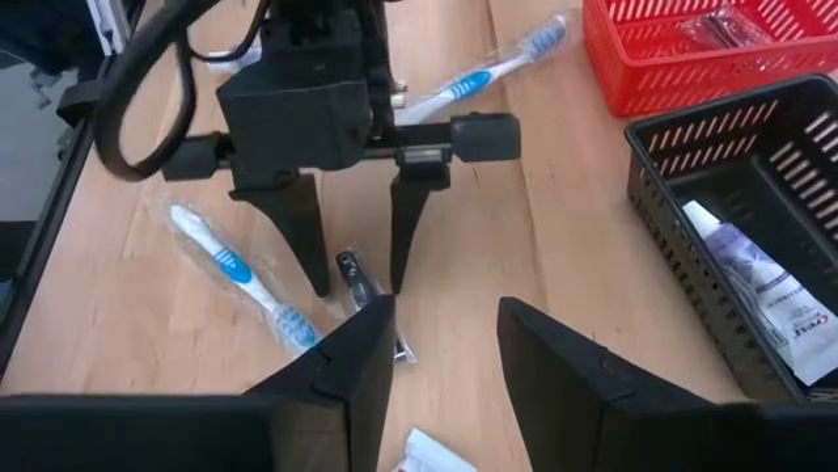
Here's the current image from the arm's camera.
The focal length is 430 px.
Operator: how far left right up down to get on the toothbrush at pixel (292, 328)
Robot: Shift it 8 cm to the left and 8 cm down.
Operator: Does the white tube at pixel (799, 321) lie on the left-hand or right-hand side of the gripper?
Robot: Confirmed: right.
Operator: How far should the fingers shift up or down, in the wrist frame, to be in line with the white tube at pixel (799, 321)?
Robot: That's 5 cm down, gripper frame.
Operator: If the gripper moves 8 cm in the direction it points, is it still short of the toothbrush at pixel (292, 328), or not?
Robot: Yes.
